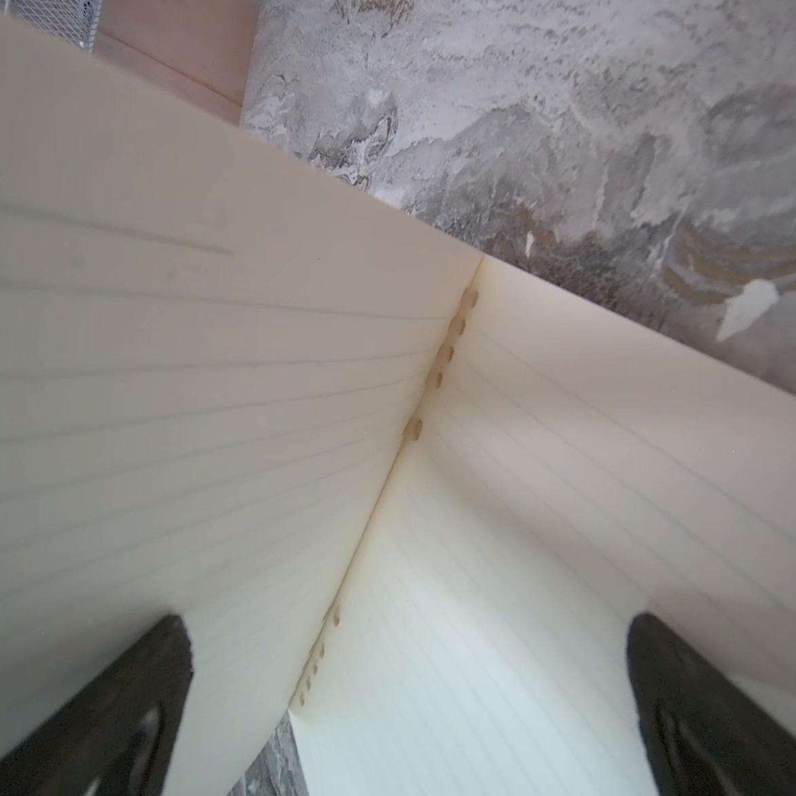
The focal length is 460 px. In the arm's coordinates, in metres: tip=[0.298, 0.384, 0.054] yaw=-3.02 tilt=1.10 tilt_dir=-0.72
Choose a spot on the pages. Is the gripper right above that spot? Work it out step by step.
Pages: at (493, 545)
Spot straight below the gripper: (530, 621)
Error right in the picture ≈ -0.010 m
Error up in the picture ≈ 0.016 m
Picture right, in the arm's axes = (cos(yaw), sin(yaw)) = (cos(-3.02), sin(-3.02)) = (-0.993, -0.121)
Picture up, in the arm's axes = (-sin(yaw), cos(yaw)) = (0.121, -0.993)
Move = error right × picture right + error up × picture up = -0.010 × (-0.993, -0.121) + 0.016 × (0.121, -0.993) = (0.012, -0.015) m
New position = tip + move = (0.298, 0.384) + (0.012, -0.015) = (0.310, 0.369) m
Length of the move = √(0.012² + (-0.015)²) = 0.019 m
Lined up (within 0.02 m)? 0.019 < 0.02, so yes
